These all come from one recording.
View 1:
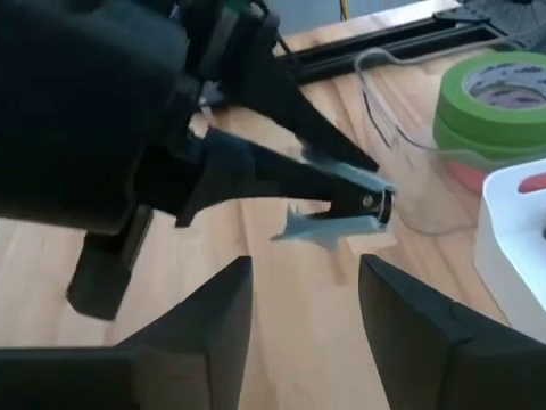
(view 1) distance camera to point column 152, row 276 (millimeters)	356
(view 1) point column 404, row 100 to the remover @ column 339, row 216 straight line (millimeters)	383
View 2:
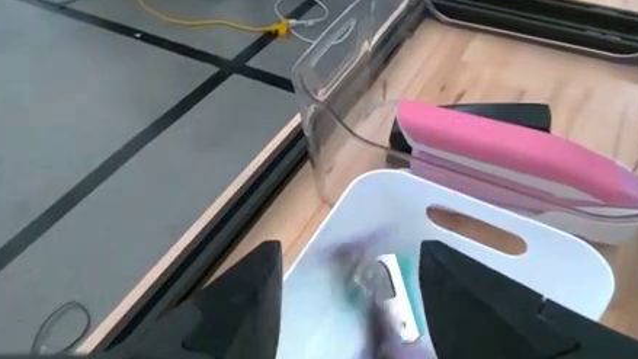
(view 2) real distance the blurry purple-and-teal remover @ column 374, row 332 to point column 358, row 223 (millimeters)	67
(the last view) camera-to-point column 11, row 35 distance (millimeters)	2259
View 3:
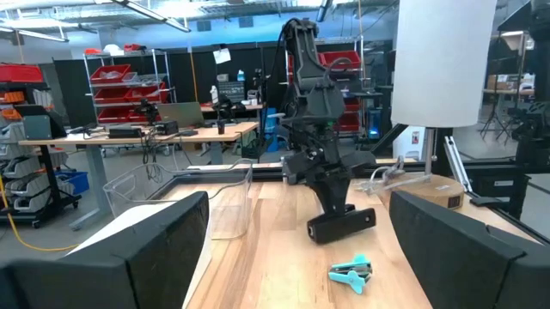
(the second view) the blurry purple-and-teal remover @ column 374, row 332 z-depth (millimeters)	285
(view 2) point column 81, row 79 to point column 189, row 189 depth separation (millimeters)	438
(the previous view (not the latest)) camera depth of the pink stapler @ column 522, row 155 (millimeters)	300
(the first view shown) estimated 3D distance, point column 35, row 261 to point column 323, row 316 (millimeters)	317
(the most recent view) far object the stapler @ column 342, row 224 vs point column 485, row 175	point column 485, row 175
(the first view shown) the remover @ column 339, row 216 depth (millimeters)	148
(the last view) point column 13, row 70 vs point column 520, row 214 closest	point column 520, row 214
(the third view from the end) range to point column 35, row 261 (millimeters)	399
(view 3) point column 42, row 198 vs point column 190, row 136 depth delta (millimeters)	500
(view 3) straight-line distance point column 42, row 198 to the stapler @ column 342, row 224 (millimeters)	3115
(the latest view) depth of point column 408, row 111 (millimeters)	546
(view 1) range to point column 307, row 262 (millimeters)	335
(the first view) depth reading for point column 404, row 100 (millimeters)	476
